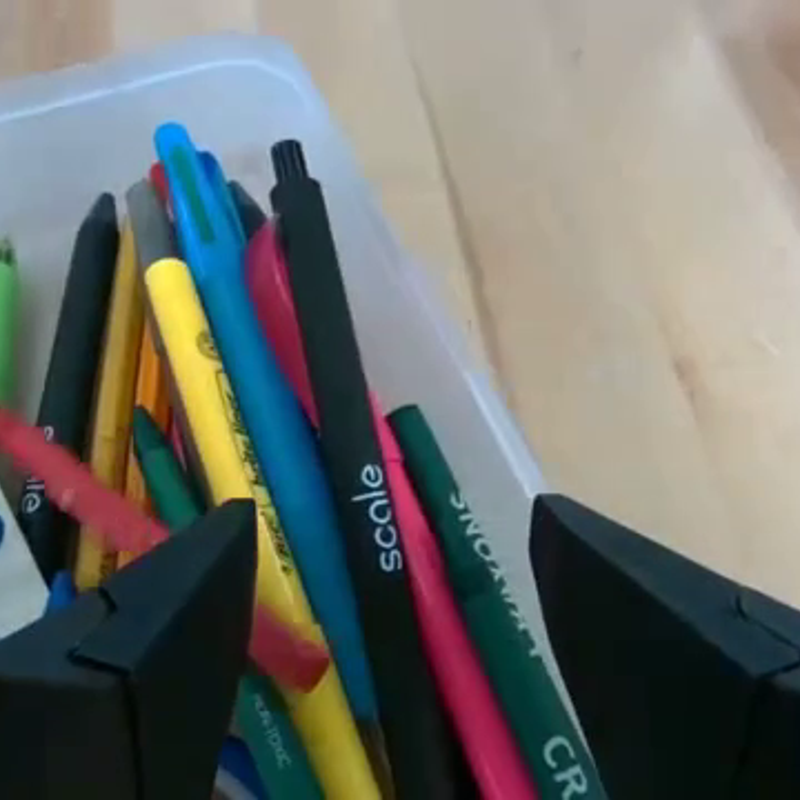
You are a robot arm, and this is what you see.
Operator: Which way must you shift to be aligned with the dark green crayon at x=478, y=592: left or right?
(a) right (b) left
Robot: a
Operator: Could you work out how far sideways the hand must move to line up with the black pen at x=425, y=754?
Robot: right 4 millimeters
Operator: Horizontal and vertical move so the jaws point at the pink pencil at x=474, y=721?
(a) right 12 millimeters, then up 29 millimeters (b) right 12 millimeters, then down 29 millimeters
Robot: b
